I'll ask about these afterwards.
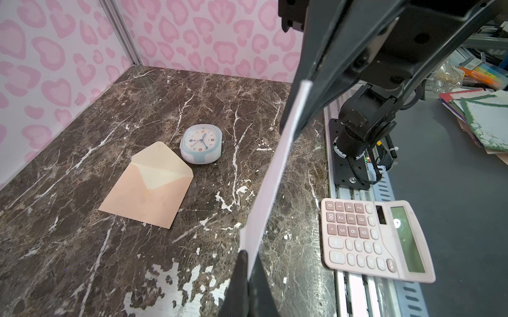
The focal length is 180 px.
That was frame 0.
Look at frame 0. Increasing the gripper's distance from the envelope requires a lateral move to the right.
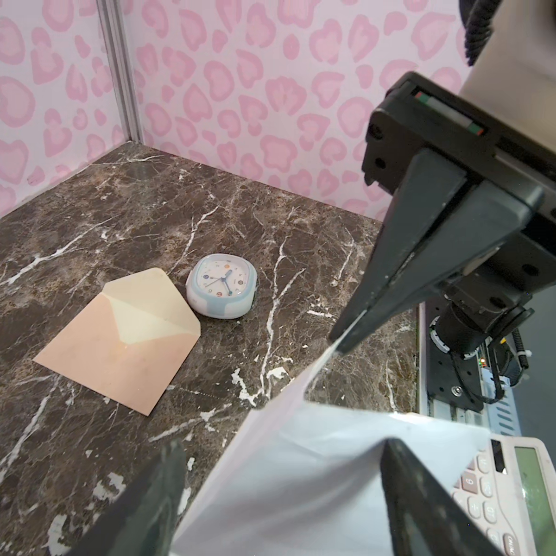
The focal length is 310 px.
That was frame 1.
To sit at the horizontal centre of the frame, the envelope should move right.
